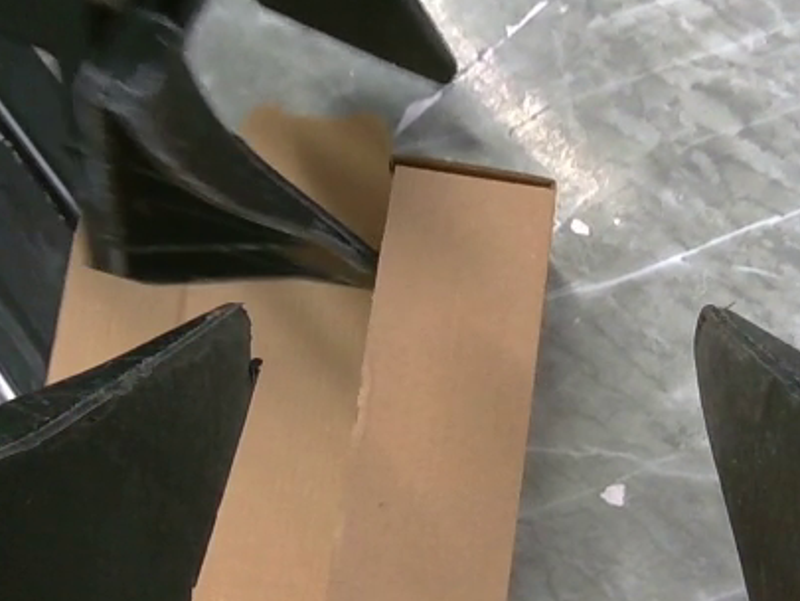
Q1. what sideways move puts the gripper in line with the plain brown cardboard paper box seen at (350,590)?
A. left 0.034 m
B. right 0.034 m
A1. A

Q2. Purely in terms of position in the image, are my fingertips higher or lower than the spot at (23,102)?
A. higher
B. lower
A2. B

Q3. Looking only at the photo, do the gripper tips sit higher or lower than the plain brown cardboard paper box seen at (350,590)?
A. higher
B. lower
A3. A

